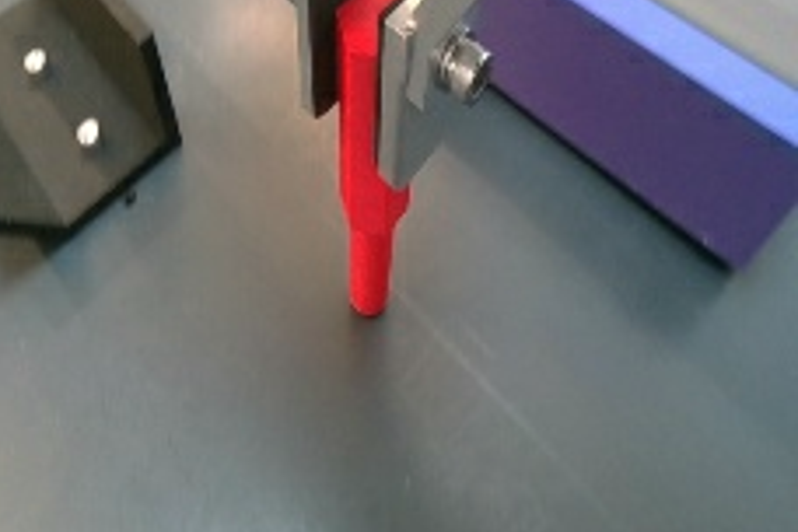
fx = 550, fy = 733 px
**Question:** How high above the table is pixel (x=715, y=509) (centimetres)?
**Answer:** Relative to the table, the height of pixel (x=715, y=509) is 0.0 centimeters.

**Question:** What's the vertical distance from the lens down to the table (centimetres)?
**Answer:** The camera is 18.8 centimeters above the table.

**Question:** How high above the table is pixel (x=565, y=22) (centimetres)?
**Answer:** Relative to the table, the height of pixel (x=565, y=22) is 4.5 centimeters.

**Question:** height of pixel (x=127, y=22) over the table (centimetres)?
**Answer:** Relative to the table, the height of pixel (x=127, y=22) is 4.8 centimeters.

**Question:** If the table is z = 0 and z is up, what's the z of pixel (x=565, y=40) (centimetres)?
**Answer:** Pixel (x=565, y=40) is 3.9 centimeters above the table.

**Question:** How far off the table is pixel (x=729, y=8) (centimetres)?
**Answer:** Measured up from the table, pixel (x=729, y=8) is at 15.0 centimeters.

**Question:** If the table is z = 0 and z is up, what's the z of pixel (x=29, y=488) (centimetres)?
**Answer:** Measured up from the table, pixel (x=29, y=488) is at 0.0 centimeters.

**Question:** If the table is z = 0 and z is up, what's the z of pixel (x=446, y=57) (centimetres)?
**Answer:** Pixel (x=446, y=57) is 10.8 centimeters above the table.

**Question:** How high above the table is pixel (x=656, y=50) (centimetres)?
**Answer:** Relative to the table, the height of pixel (x=656, y=50) is 5.4 centimeters.

